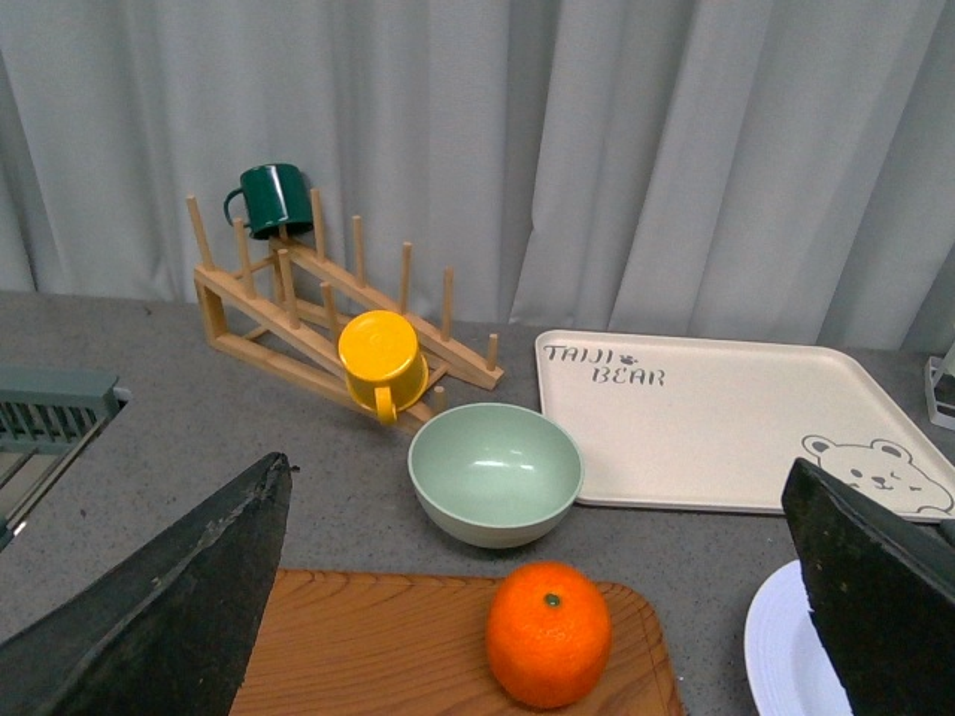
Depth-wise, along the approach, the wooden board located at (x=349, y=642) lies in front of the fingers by 16.0 centimetres.
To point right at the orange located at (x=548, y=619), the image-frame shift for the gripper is down.
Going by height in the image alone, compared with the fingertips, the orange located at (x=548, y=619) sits lower.
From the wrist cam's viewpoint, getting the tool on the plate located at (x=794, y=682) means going down.
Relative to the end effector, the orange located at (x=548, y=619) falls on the right.
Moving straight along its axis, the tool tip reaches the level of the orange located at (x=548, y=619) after 13.3 centimetres.
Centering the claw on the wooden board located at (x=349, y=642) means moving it 9.0 centimetres left and 27.3 centimetres down.
